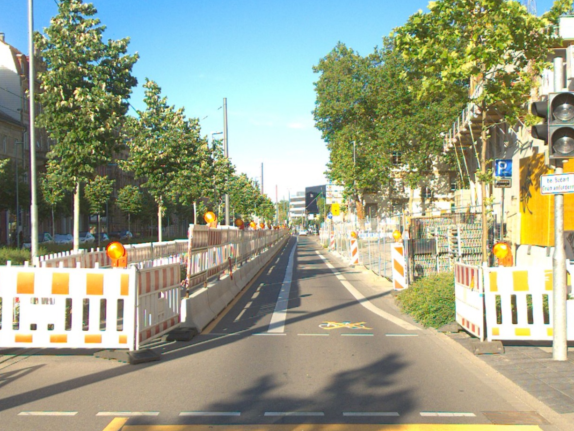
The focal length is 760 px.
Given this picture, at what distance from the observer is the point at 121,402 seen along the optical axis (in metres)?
6.92

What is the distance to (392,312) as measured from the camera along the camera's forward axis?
583 inches

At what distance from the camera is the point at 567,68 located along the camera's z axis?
88.9ft

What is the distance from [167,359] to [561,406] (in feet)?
15.5

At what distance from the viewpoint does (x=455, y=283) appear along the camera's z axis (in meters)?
13.8

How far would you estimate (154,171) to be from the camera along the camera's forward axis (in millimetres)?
25693

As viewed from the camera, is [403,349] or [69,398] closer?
[69,398]

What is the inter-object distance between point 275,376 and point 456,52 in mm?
8177

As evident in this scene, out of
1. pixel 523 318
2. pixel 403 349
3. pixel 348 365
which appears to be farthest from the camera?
pixel 523 318

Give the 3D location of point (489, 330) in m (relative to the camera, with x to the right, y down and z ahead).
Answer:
(3.13, 1.69, 11.51)

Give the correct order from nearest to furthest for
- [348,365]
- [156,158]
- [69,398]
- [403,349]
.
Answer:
[69,398] < [348,365] < [403,349] < [156,158]

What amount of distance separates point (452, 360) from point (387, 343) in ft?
5.37

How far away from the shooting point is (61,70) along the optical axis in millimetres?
15599

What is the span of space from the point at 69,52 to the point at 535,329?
10659 millimetres

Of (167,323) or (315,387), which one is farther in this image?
(167,323)

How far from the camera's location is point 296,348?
404 inches

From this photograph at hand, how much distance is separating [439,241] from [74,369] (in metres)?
15.1

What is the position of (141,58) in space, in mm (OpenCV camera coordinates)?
(-3169, -3262, 16766)

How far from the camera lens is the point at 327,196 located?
68.7 meters

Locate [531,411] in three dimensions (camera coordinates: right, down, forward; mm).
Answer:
(2162, 1648, 6564)

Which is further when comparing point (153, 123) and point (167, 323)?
point (153, 123)

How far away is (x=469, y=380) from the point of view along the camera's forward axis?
7996 millimetres

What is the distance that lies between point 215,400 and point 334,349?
328 cm
